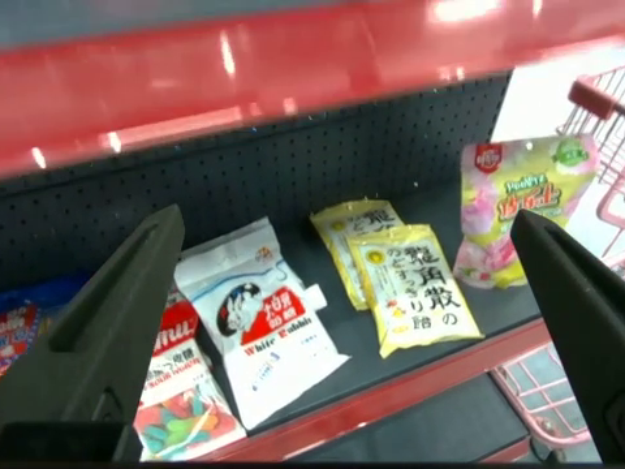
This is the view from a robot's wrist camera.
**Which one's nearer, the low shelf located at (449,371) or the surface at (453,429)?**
the low shelf located at (449,371)

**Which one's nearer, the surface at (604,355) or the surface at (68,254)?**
the surface at (604,355)

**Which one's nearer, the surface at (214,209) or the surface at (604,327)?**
the surface at (604,327)

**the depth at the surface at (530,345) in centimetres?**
57 centimeters

